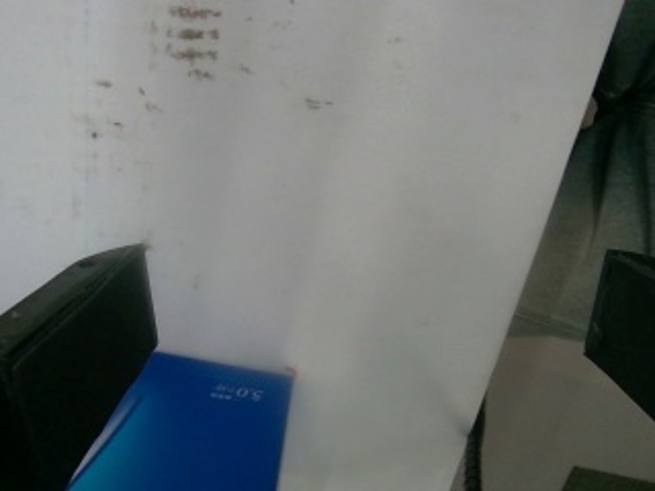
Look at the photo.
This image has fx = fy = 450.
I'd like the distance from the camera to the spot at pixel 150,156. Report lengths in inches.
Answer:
11.0 inches
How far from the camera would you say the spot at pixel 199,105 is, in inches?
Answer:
10.6 inches
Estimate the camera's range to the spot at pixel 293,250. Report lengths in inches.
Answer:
11.7 inches
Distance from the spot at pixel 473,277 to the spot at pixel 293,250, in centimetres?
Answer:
12.4 centimetres
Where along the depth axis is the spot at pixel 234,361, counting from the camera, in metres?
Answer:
0.326 metres
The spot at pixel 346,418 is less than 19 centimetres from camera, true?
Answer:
no
